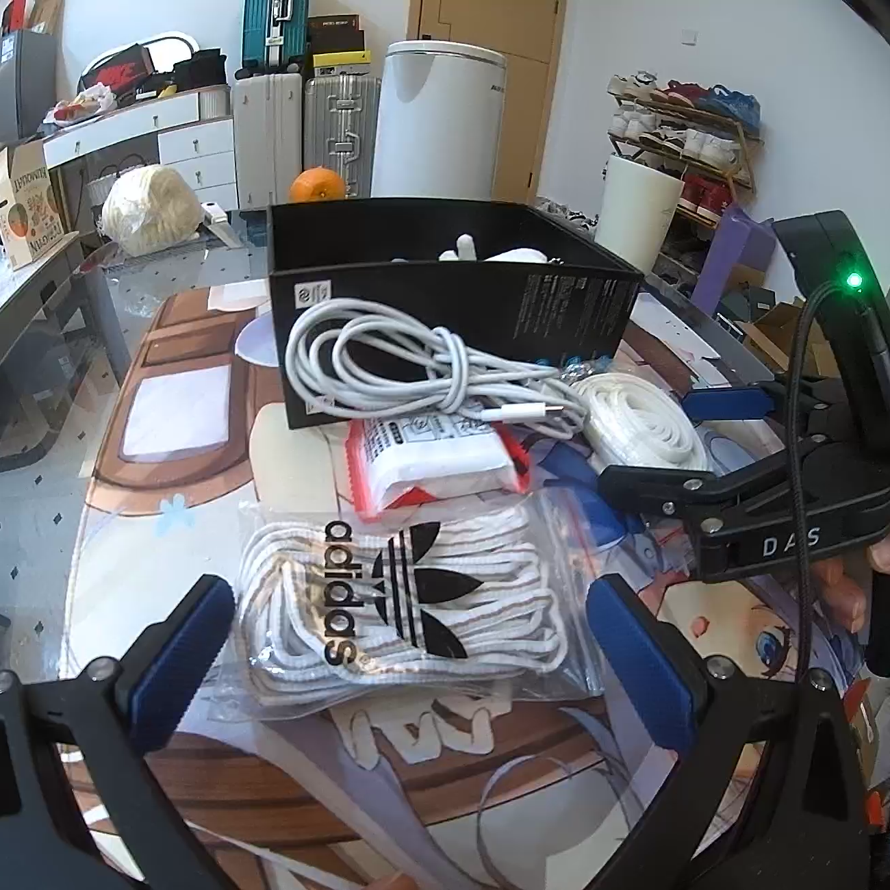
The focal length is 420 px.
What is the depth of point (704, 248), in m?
1.199
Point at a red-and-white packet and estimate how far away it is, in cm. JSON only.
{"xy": [435, 465], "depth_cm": 14.4}
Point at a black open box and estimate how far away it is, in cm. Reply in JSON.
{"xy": [455, 301], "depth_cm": 16.1}
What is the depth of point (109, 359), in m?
0.222
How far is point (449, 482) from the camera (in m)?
0.150
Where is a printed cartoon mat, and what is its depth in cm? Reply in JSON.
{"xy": [743, 615], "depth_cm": 13.0}
